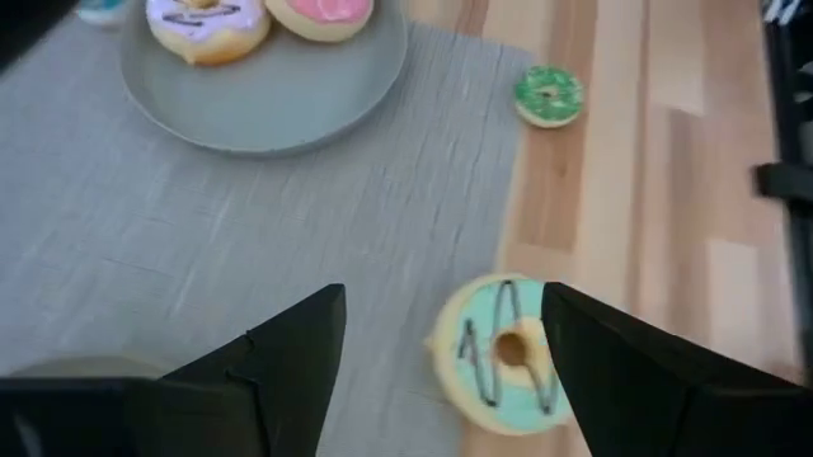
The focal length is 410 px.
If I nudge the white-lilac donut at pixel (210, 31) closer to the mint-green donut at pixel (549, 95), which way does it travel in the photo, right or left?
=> Right
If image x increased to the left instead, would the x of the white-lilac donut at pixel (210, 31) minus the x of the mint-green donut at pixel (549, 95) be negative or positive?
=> Positive
